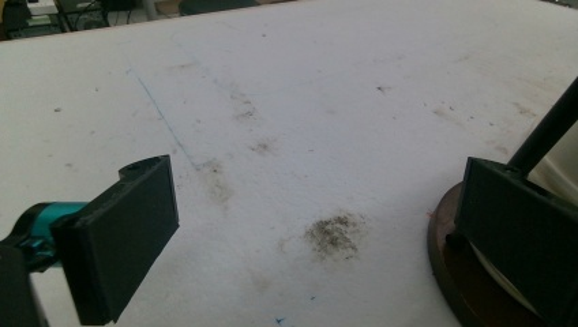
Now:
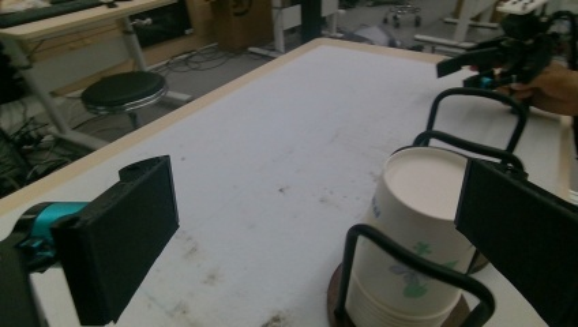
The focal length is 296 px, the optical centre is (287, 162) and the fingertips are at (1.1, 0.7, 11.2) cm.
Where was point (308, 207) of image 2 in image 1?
[416, 114]
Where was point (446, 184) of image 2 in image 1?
out of view
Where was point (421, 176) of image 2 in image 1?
out of view
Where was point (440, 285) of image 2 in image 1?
out of view
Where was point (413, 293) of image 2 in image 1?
out of view
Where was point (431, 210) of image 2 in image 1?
out of view
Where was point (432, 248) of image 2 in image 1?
out of view
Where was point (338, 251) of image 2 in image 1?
[455, 172]
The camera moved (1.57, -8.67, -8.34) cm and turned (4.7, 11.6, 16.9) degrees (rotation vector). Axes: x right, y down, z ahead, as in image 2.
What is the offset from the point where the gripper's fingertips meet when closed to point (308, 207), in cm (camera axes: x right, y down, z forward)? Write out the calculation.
Match in image 1: (416, 114)
Lens distortion: small
With the camera's turn undone = (416, 114) rotated by (-4.7, -11.6, -16.9) degrees = (335, 116)
Disparity in y = 116 − 207 = -91 px
Pixels from centre = 116 − 162 = -46 px
Depth = (focal length × move down − pixels from centre × move ahead) ÷ disparity = (296 × (-8.67) − (-46) × (-8.34)) ÷ (-91) = (-2566.32 − 383.64) ÷ (-91) = -2949.96 ÷ (-91) = 32.4 cm
Right of the camera = (x − centre x) × depth ÷ focal length = (308 − 287) × 32.4 ÷ 296 = 2.3 cm
Down from the camera = (y − centre y) × depth ÷ focal length = (207 − 162) × 32.4 ÷ 296 = 4.9 cm
From the fingertips = (right, down, depth) − fingertips = (2.3, 4.9, 32.4) − (1.1, 0.7, 11.2) = (1.2, 4.2, 21.2) cm
Between the fingers? no
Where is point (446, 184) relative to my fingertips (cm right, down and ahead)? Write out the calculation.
Match in image 1: out of view, so can't triangulate
Depth by eye ≈ 14.9 cm
Right of the camera = (x − centre x) × depth ÷ focal length = (446 − 287) × 14.9 ÷ 296 = 8.0 cm
Down from the camera = (y − centre y) × depth ÷ focal length = (184 − 162) × 14.9 ÷ 296 = 1.1 cm
From the fingertips = (right, down, depth) − fingertips = (8.0, 1.1, 14.9) − (1.1, 0.7, 11.2) = (6.9, 0.4, 3.7) cm
Between the fingers? no
